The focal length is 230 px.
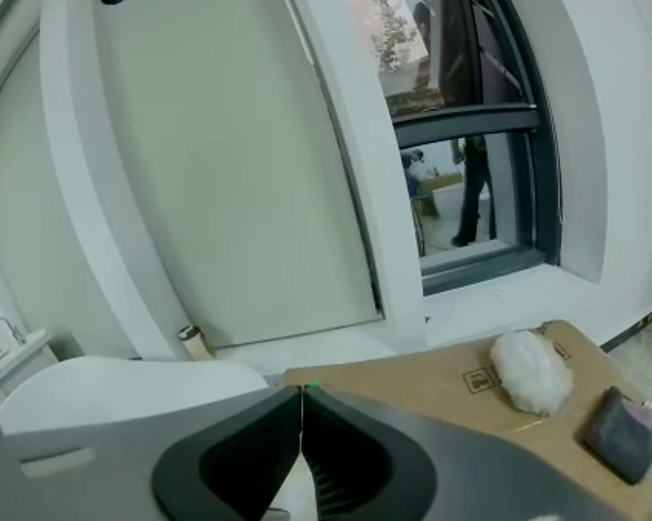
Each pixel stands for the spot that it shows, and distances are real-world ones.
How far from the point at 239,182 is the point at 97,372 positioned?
3.562 ft

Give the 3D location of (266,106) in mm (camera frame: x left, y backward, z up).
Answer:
(177, -650, 490)

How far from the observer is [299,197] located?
738mm

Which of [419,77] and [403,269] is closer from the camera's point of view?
[403,269]

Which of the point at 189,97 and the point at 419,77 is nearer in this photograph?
the point at 189,97

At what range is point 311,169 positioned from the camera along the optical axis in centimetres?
71.0

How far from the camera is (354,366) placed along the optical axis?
532 mm

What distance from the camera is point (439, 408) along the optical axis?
0.369m

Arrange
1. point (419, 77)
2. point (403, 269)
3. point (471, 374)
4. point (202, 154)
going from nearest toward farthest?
point (471, 374)
point (403, 269)
point (202, 154)
point (419, 77)

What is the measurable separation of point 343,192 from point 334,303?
396 mm

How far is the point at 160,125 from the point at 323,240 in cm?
72.8

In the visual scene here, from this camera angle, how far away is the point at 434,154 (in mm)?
1201

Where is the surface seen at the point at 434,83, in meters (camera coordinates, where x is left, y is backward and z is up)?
(-0.697, -1.224, 1.114)

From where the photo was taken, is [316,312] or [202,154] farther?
[316,312]

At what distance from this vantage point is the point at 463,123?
73.4 cm

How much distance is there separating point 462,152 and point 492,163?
184mm

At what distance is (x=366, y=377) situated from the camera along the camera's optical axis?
0.490 m

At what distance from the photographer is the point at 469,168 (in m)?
1.205

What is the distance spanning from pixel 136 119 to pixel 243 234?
2.081ft

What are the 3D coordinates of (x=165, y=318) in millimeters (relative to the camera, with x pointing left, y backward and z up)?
(634, -771, -226)

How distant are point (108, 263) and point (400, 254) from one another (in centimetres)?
99.1

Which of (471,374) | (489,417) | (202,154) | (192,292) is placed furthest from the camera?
(192,292)

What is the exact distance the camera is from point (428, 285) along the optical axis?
95.5 centimetres
